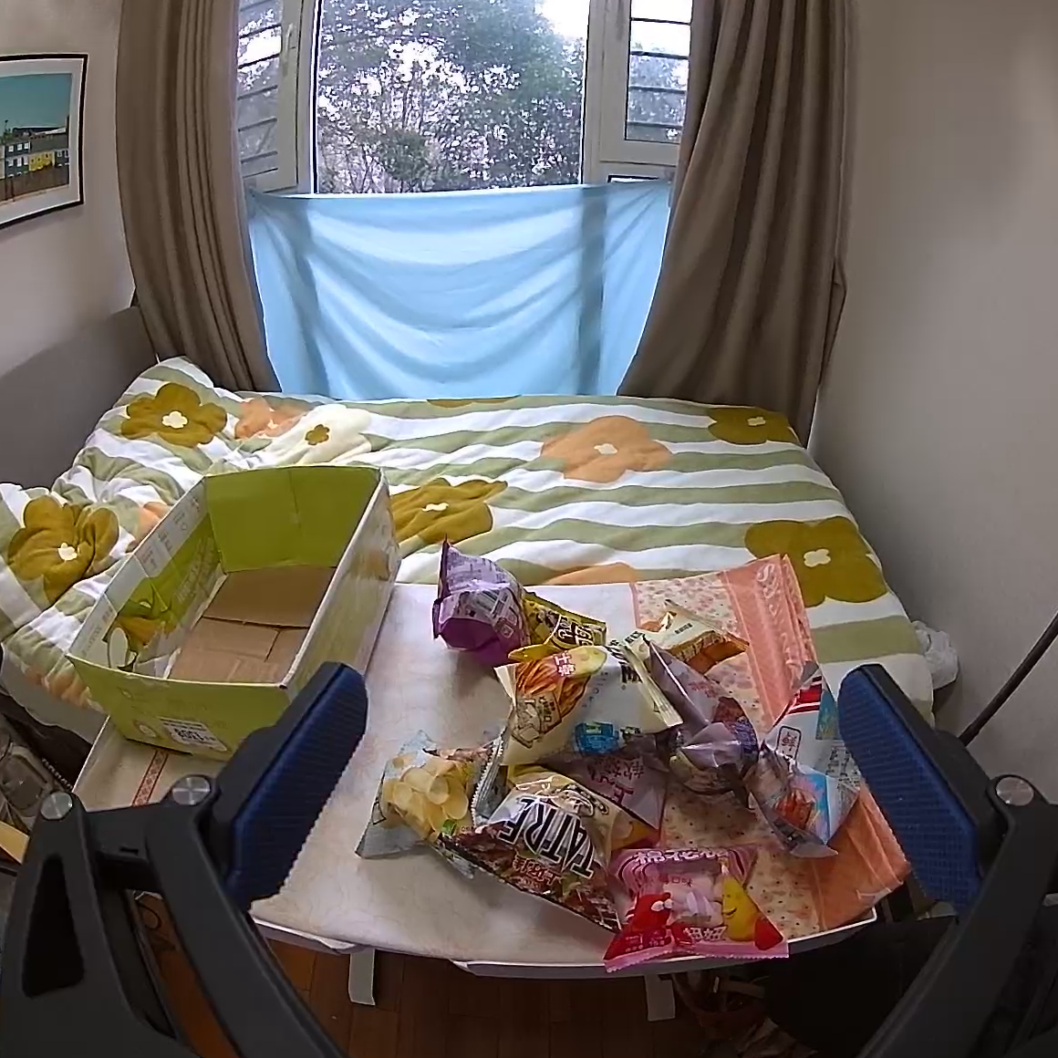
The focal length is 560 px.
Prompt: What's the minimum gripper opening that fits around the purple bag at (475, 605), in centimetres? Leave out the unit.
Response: 7.6

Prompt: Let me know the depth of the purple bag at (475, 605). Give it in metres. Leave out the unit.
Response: 0.415

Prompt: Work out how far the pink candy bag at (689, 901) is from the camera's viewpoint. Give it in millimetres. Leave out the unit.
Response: 243

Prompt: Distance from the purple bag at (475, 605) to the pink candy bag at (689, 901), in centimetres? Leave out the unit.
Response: 26.2

